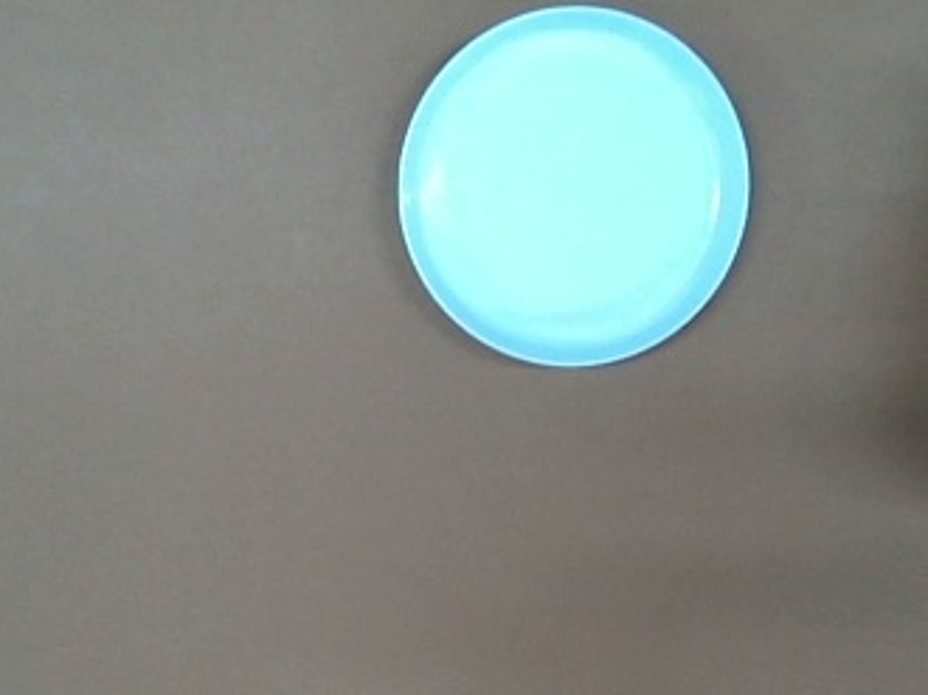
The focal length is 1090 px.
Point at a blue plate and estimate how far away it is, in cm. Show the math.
Location: (575, 147)
Endpoints: (575, 7), (575, 364)
Span in pixels = 364 − 7 = 357 px
Physical span ≈ 18.5 cm
Distance = focal length × physical span ÷ span in pixels = 1090 × 18.5 ÷ 357 = 56.5 cm
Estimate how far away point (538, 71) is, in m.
0.578
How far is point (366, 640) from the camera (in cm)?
64.8
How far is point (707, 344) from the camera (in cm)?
61.1
